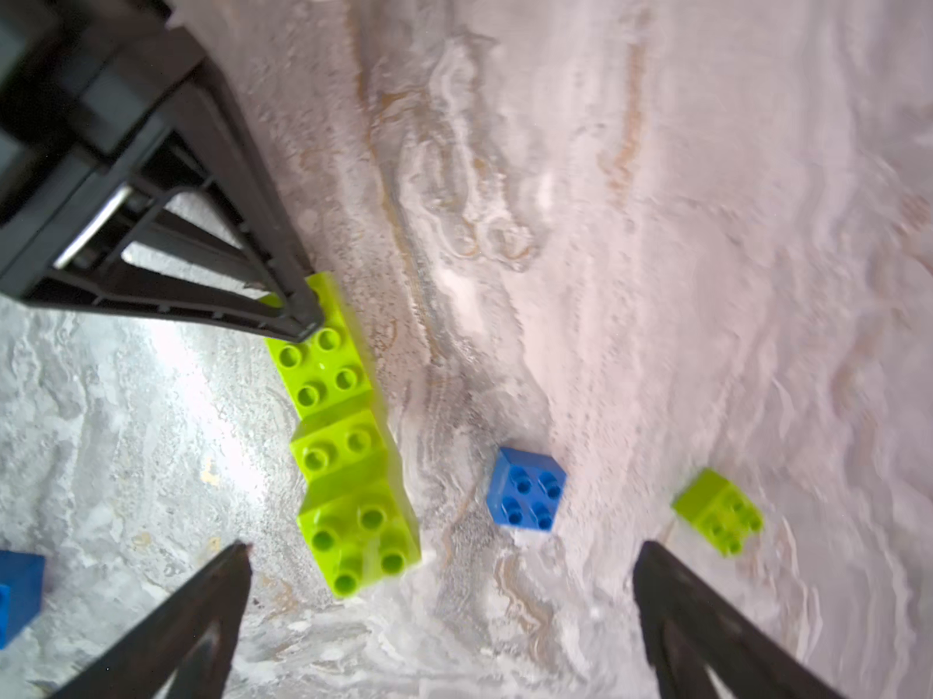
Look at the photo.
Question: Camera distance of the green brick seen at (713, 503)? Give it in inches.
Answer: 8.5 in.

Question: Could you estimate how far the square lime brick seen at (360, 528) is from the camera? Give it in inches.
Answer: 4.9 in.

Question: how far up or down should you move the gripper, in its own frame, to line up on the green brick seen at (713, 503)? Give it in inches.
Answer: Down: 3.3 in.

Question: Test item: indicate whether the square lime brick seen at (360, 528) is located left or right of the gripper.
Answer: Left.

